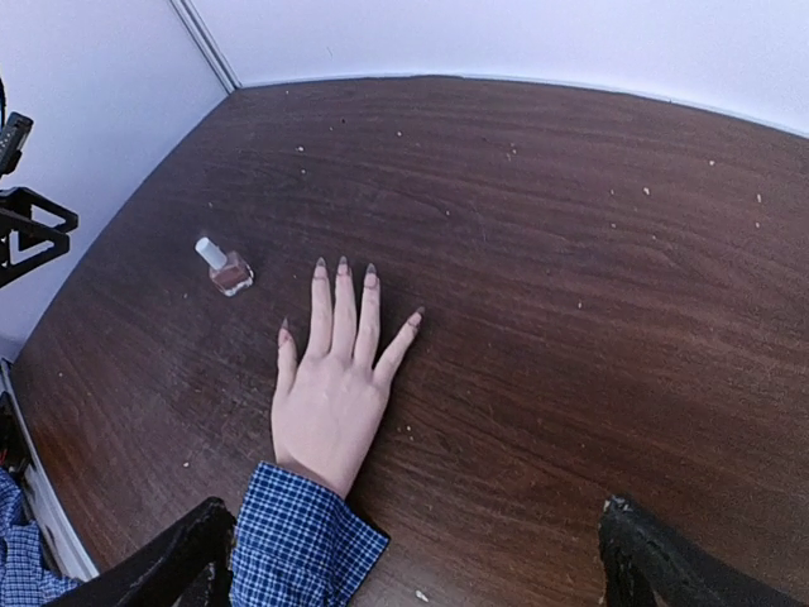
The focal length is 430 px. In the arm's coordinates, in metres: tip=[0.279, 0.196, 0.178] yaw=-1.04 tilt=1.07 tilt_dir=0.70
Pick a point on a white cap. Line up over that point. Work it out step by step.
White cap: at (211, 253)
Spot straight below the gripper: (500, 552)
Offset right in the picture: about -0.229 m
Offset up in the picture: about 0.247 m
Picture right, in the arm's axes = (cos(yaw), sin(yaw)) = (cos(-1.04), sin(-1.04)) = (0.506, -0.862)
Picture up, in the arm's axes = (-sin(yaw), cos(yaw)) = (0.862, 0.506)
Move = offset right * picture right + offset up * picture up = -0.229 * (0.506, -0.862) + 0.247 * (0.862, 0.506) = (0.097, 0.322) m
Goal = tip + move = (0.279, 0.196) + (0.097, 0.322) = (0.376, 0.518) m
Length of the move = sqrt(0.097^2 + 0.322^2) = 0.336 m
Lined up before moving (within 0.02 m)? 0.336 >= 0.02, so no
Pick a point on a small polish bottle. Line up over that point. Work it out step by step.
Small polish bottle: at (231, 275)
Spot straight below the gripper: (500, 552)
Offset right in the picture: about -0.225 m
Offset up in the picture: about 0.243 m
Picture right, in the arm's axes = (cos(yaw), sin(yaw)) = (cos(-1.04), sin(-1.04)) = (0.506, -0.862)
Picture up, in the arm's axes = (-sin(yaw), cos(yaw)) = (0.862, 0.506)
Move = offset right * picture right + offset up * picture up = -0.225 * (0.506, -0.862) + 0.243 * (0.862, 0.506) = (0.096, 0.317) m
Goal = tip + move = (0.279, 0.196) + (0.096, 0.317) = (0.375, 0.513) m
Length of the move = sqrt(0.096^2 + 0.317^2) = 0.331 m
Lined up before moving (within 0.02 m)? 0.331 >= 0.02, so no
